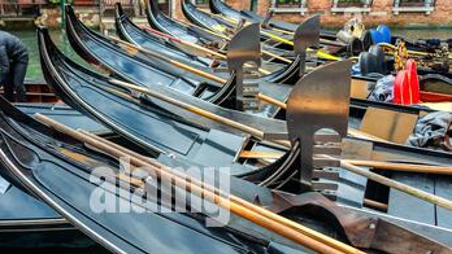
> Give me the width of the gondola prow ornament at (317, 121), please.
38 cm
